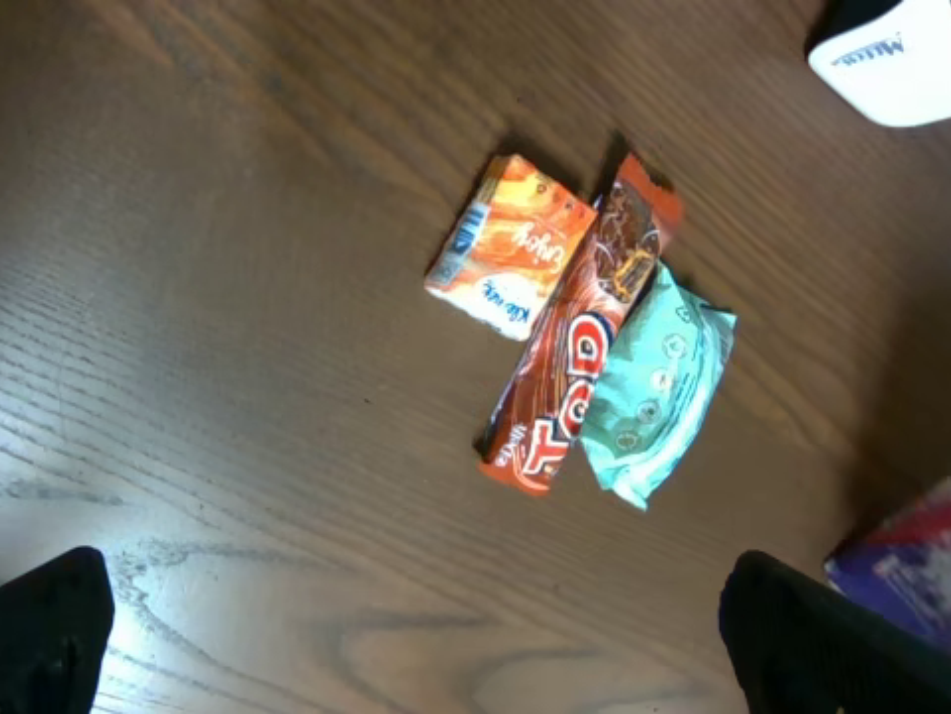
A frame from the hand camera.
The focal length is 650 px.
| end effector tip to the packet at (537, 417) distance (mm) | 246 |
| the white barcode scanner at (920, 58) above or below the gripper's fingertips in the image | above |
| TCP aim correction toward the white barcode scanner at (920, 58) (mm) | 250 to the right; 67 up |
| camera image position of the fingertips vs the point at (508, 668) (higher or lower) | higher |
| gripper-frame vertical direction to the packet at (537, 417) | down |
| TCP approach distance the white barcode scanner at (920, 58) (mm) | 277 |
